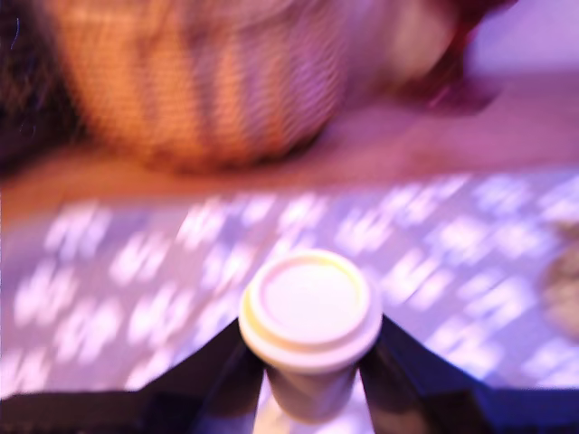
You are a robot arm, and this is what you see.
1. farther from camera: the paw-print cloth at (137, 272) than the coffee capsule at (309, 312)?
Yes
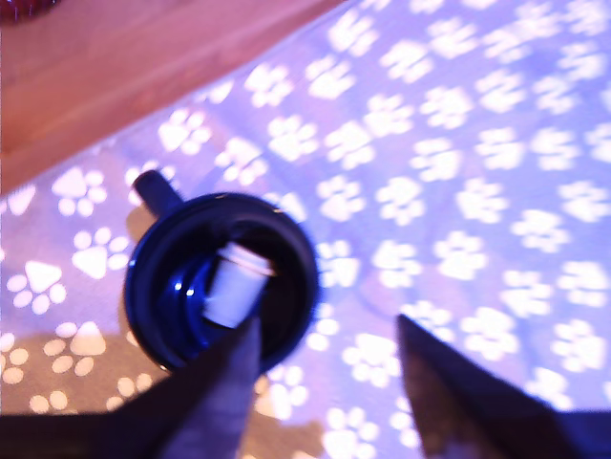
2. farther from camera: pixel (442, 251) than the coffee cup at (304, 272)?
Yes
